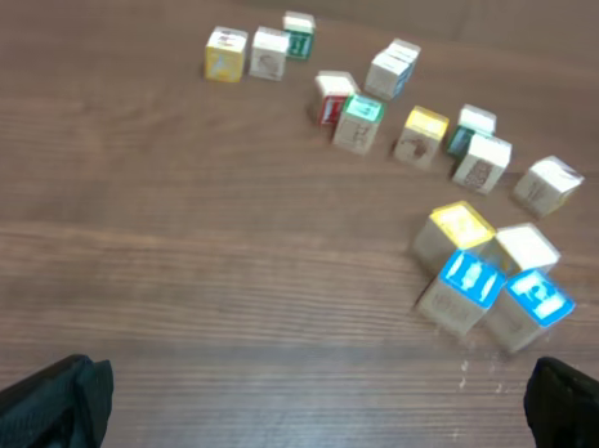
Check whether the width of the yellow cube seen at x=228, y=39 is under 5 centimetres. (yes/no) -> Yes.
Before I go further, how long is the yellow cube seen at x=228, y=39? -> 4.5 centimetres.
